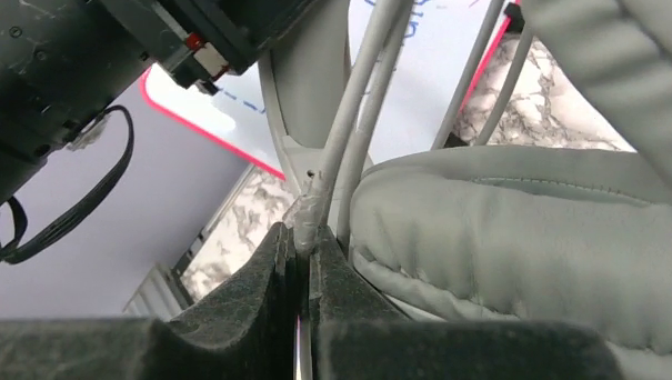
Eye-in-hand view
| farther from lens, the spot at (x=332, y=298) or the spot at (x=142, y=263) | the spot at (x=142, y=263) |
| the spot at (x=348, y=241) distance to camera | 14.2 centimeters |
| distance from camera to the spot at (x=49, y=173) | 58.6 centimeters |
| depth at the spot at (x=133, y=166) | 64.8 centimeters |
